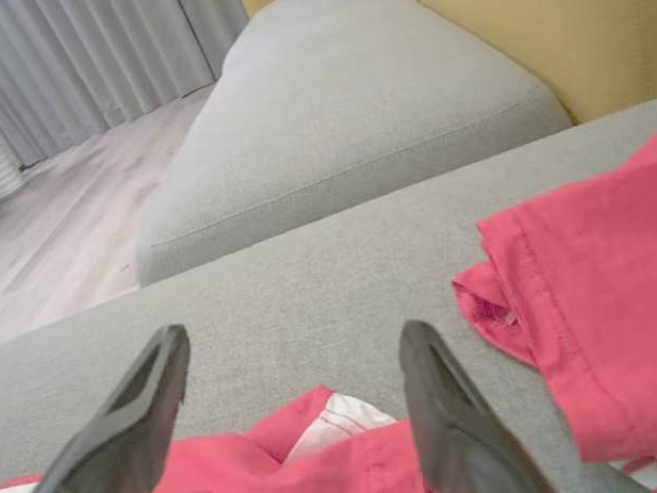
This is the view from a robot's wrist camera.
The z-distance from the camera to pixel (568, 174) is thirty-five centimetres.
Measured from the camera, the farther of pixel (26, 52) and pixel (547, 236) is pixel (26, 52).
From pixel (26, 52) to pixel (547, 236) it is four hundred twenty-three centimetres.
